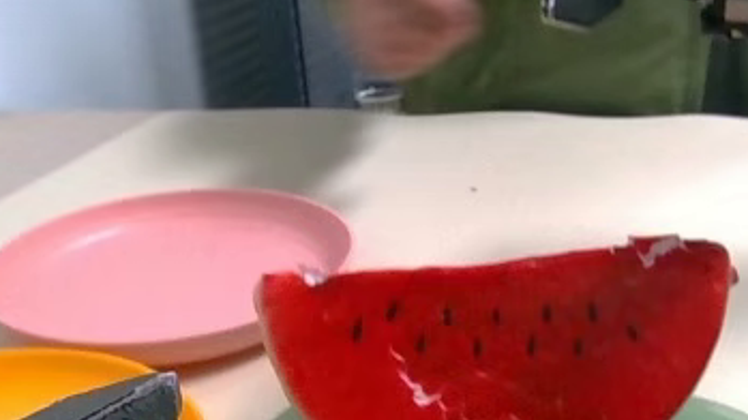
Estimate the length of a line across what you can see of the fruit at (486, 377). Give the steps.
Physical size ≈ 13.5 cm
Opposite edges: (291, 396), (709, 356)
Apparent size = √((709 - 291)² + (396 - 356)²) = 420 px
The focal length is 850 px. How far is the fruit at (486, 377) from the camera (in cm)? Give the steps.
Distance = focal length × physical size / apparent size = 850 × 13.5 / 420 = 27.3 cm
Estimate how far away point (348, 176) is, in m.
0.62
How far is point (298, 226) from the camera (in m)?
0.50
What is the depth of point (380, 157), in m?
0.66
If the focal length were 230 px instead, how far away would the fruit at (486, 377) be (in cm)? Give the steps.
Distance = focal length × physical size / apparent size = 230 × 13.5 / 420 = 7.4 cm
